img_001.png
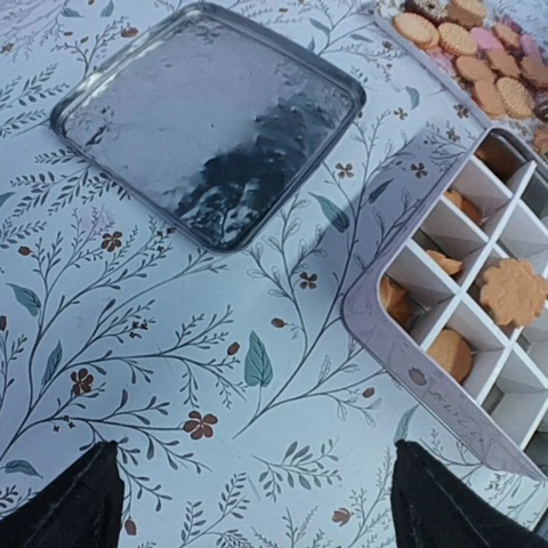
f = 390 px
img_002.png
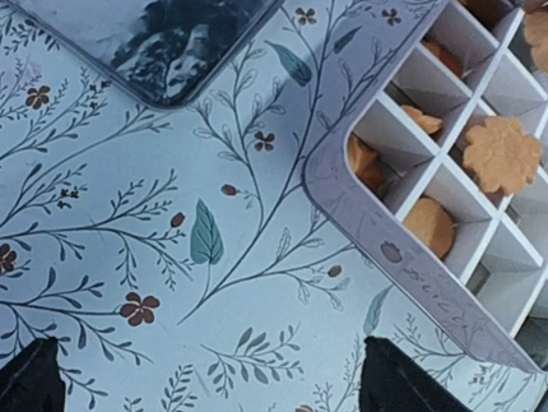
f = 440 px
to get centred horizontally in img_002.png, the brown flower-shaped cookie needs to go left.
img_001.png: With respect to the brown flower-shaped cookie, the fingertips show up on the left side of the frame.
